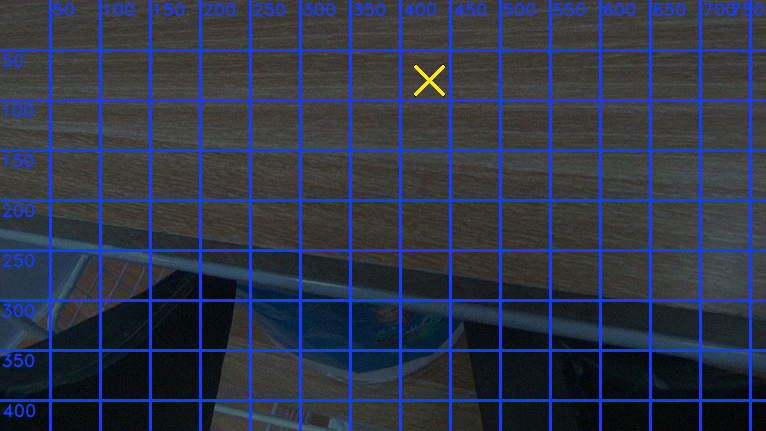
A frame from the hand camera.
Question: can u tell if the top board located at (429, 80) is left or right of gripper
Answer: right

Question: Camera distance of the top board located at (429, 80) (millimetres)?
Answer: approx. 100 millimetres

